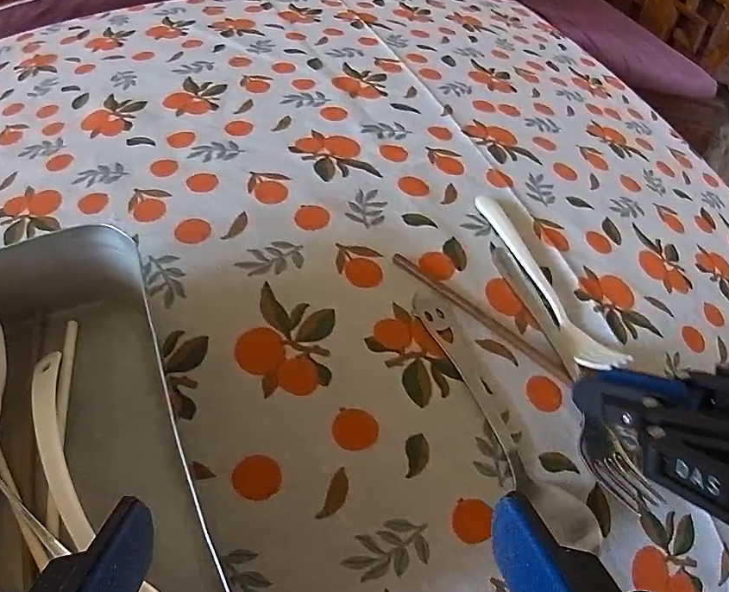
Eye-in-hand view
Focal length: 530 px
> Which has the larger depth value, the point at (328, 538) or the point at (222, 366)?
The point at (222, 366) is the farther one.
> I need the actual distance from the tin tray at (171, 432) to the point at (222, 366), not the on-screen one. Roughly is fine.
Close to 4 centimeters.
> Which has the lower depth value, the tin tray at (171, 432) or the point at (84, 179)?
Pretty sure it's the tin tray at (171, 432).
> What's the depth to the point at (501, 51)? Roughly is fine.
Roughly 54 centimeters from the viewpoint.
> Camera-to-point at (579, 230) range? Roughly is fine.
35 centimeters.
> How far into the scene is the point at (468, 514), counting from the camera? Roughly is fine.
Roughly 21 centimeters.
